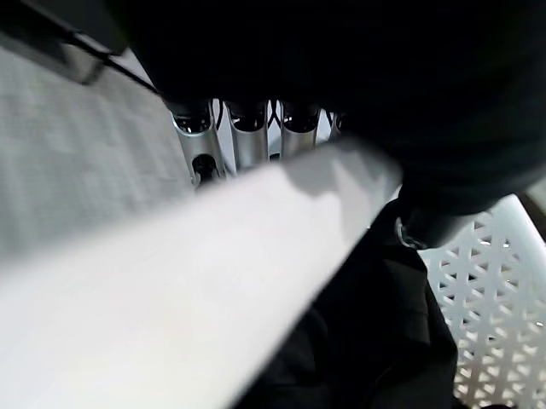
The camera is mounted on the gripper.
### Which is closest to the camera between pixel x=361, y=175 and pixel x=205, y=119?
pixel x=361, y=175

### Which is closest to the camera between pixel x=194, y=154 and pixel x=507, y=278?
pixel x=194, y=154

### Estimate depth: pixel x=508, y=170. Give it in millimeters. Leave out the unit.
61

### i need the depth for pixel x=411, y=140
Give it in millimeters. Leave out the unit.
63

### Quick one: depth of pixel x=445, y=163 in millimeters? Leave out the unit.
65

